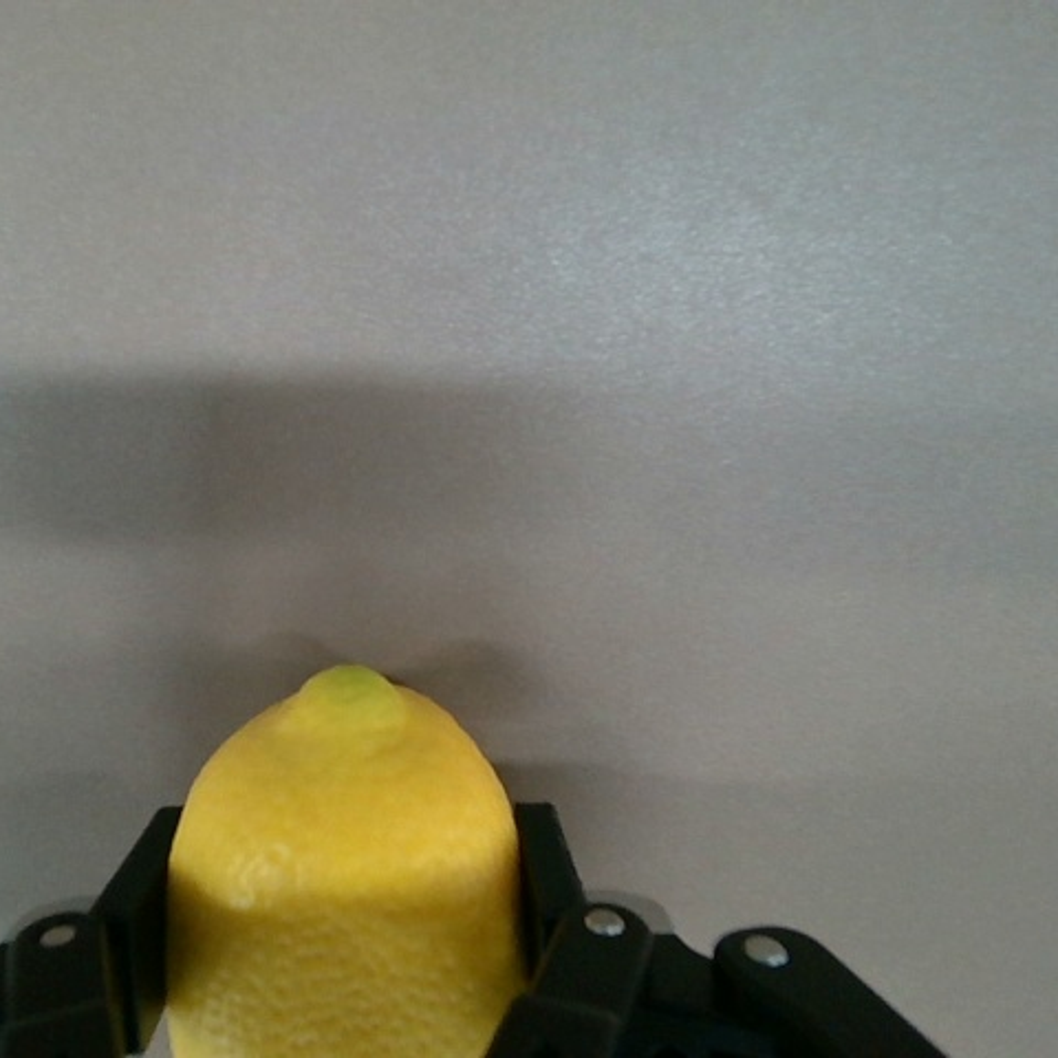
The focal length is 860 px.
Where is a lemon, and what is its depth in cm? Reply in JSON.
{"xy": [344, 854], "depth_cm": 11.7}
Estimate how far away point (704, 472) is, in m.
0.15
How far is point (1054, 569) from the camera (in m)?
0.15
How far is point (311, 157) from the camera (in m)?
0.15
